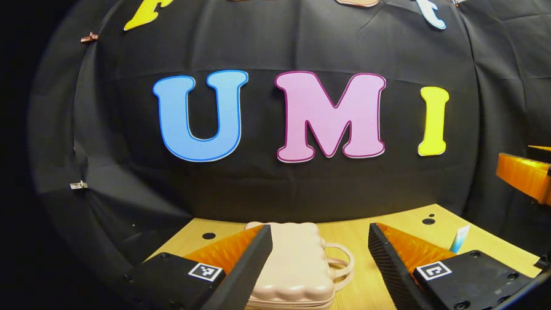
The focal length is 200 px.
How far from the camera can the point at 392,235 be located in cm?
10.8

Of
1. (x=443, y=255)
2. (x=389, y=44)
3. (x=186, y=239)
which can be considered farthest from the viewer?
(x=186, y=239)

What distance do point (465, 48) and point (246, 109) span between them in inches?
40.24

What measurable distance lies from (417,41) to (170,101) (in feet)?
3.117

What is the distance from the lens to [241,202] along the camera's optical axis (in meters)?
0.695

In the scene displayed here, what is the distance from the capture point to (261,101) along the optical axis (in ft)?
1.910

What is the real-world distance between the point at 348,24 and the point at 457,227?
37.78 inches

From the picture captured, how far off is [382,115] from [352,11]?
0.471 m

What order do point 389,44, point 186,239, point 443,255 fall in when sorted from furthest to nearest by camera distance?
1. point 186,239
2. point 389,44
3. point 443,255

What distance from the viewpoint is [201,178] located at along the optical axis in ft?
2.199

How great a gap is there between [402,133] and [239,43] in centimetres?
65.5

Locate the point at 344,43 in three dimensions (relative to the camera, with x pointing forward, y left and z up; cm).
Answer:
(52.7, -21.3, 42.0)

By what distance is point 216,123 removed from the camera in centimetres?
59.0

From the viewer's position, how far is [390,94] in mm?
544

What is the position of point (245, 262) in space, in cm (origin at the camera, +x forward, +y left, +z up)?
(9.7, 2.1, -7.0)

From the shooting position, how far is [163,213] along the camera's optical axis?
28.77 inches

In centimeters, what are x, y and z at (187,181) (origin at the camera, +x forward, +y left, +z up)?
(68.2, 33.4, -11.5)

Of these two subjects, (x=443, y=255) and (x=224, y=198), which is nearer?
(x=443, y=255)

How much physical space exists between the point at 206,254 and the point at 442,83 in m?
0.857

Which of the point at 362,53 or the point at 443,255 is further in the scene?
the point at 362,53

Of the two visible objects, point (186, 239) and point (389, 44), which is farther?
point (186, 239)

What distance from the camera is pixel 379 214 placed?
2.161ft

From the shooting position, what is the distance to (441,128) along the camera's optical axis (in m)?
0.533
